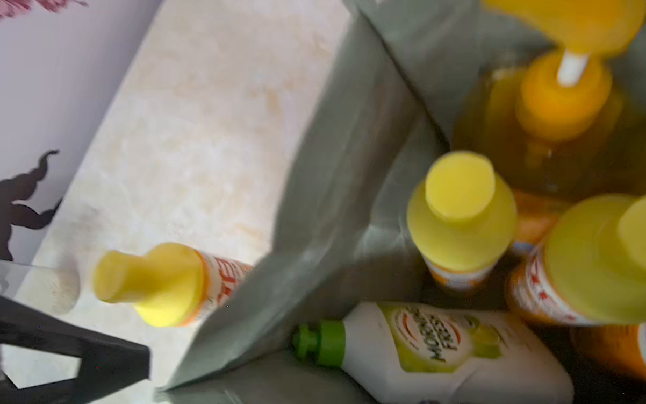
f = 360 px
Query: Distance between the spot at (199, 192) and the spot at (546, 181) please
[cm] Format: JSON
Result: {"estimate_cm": 42.9}
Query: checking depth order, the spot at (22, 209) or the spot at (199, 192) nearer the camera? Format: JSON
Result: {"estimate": "spot at (199, 192)"}
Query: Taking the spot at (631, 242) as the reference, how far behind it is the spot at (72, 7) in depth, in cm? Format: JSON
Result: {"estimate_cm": 47.4}
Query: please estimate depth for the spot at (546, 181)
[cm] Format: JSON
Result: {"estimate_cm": 19.6}
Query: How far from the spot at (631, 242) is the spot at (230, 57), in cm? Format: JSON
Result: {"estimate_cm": 54.5}
